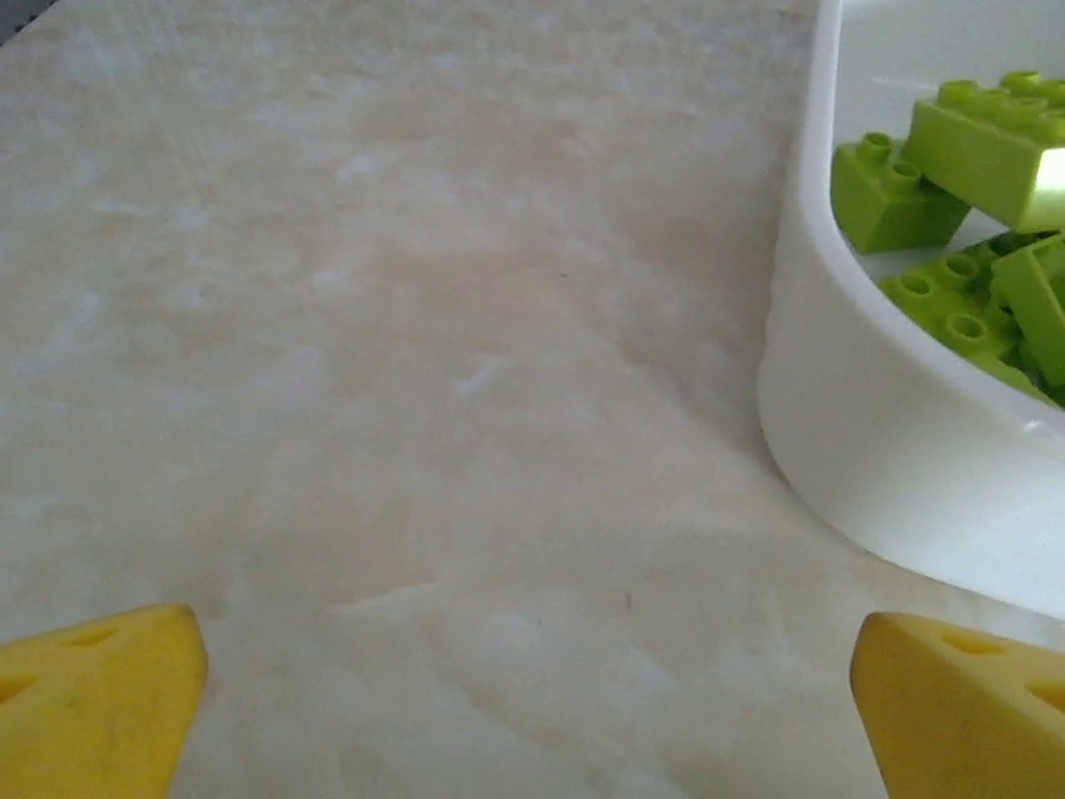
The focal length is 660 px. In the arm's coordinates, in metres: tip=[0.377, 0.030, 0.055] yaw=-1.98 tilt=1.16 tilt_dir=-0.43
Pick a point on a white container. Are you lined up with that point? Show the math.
White container: pixel (929, 461)
Spot straight below the gripper: (514, 719)
Offset right in the picture ≈ 0.065 m
Offset up in the picture ≈ 0.028 m
Picture right, in the arm's axes = (cos(yaw), sin(yaw)) = (cos(-1.98), sin(-1.98)) = (-0.398, -0.917)
Picture up, in the arm's axes = (-sin(yaw), cos(yaw)) = (0.917, -0.398)
Move = offset right * picture right + offset up * picture up = 0.065 * (-0.398, -0.917) + 0.028 * (0.917, -0.398) = (0.000, -0.071) m
New position = tip + move = (0.377, 0.030) + (0.000, -0.071) = (0.377, -0.041) m
Distance to move = sqrt(0.000^2 + (-0.071)^2) = 0.071 m
Lined up (within 0.02 m)? 0.071 >= 0.02, so no
